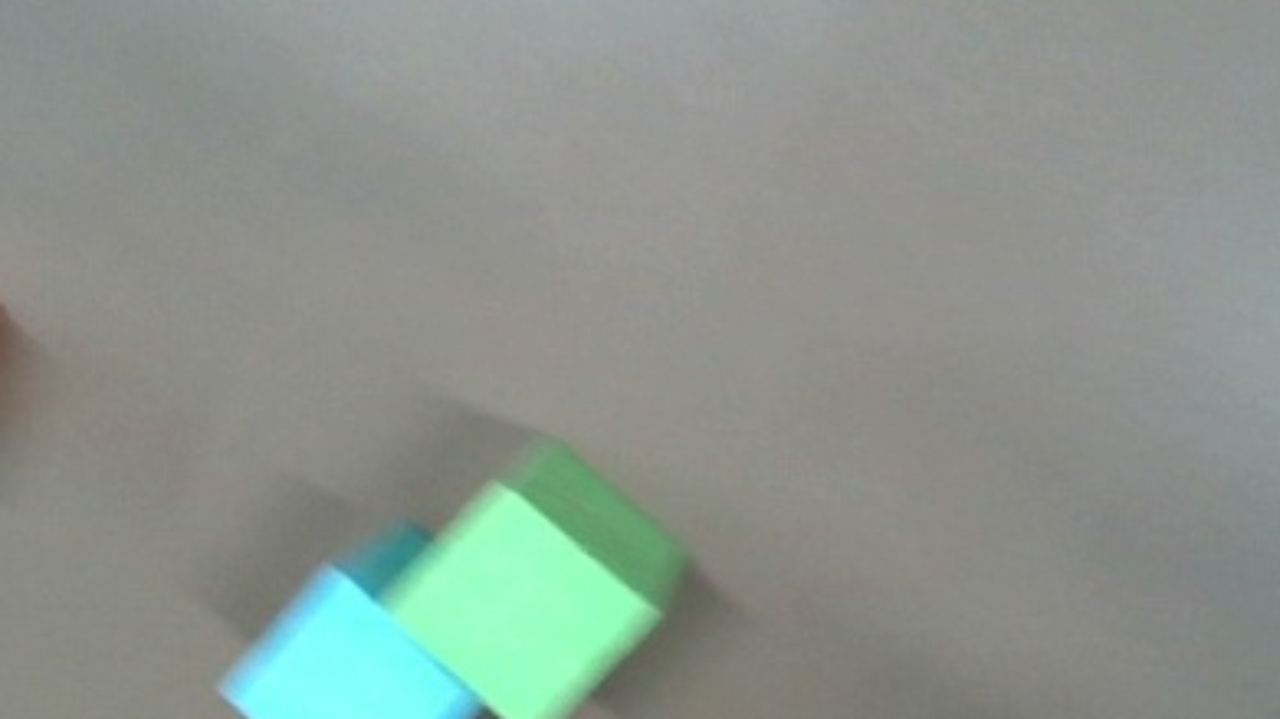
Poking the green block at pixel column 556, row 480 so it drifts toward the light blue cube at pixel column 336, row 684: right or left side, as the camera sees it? right
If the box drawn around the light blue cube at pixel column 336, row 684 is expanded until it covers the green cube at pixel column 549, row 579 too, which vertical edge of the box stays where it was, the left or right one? left
